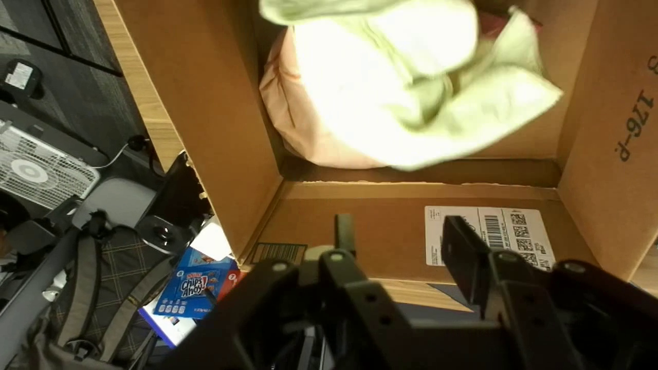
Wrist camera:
Is it the case that the spot at pixel (584, 137) is closer to the camera than the peach t-shirt at (301, 118)? (yes/no) yes
Is it the case that the box at (401, 239) is closer to the camera than the spot at pixel (68, 322)? (yes/no) yes
Is it the case that the spot at pixel (404, 182) is closer to the camera than the spot at pixel (46, 274)? (yes/no) yes
